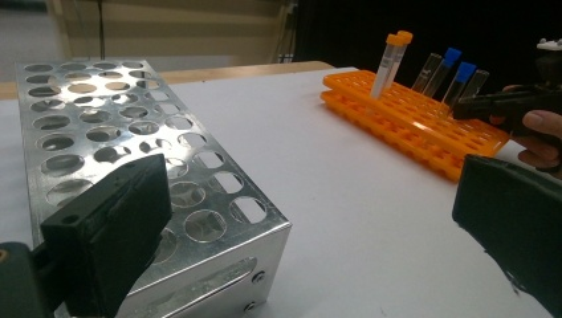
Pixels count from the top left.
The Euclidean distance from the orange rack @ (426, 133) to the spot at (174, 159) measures 30 centimeters.
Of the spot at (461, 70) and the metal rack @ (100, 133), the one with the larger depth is the spot at (461, 70).
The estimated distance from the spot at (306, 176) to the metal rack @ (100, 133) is 19 centimeters.
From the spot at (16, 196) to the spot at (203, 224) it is 19 centimeters.
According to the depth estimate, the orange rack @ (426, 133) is 35 centimeters from the camera.
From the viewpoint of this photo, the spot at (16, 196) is 22 centimeters away.
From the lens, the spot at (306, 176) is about 31 centimeters away.
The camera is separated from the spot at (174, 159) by 17 centimeters.
